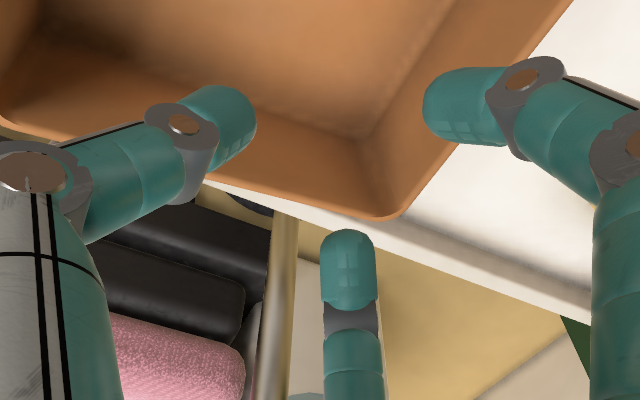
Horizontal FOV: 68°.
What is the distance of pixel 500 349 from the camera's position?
1769 millimetres

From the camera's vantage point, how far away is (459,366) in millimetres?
1843

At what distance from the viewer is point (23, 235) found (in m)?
0.065

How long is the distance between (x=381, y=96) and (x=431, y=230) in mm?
125

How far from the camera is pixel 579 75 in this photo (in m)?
0.289

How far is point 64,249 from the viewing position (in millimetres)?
66

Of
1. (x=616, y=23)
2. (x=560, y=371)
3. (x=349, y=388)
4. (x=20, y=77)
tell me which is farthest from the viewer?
(x=560, y=371)

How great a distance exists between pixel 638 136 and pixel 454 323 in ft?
5.624

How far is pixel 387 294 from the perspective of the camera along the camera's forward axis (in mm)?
1576

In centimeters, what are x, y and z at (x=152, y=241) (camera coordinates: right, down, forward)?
(-39.6, 9.8, 112.4)

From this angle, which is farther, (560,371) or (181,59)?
(560,371)

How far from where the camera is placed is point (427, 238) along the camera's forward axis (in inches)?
14.00

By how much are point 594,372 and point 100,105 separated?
21.7 cm

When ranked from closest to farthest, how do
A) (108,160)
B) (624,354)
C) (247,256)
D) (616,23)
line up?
1. (624,354)
2. (108,160)
3. (616,23)
4. (247,256)

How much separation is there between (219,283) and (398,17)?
3.229 feet

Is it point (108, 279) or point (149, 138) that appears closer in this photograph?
point (149, 138)

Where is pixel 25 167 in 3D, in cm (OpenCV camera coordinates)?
(-4.5, -0.5, 7.3)

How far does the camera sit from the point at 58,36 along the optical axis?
237mm

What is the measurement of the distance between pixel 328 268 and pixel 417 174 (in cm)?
11.4

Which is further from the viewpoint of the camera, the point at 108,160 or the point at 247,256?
the point at 247,256

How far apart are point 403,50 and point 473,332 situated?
161.8cm

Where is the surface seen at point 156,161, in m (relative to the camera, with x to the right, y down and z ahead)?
(-0.031, -0.007, 0.090)

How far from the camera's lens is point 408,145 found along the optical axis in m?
0.260
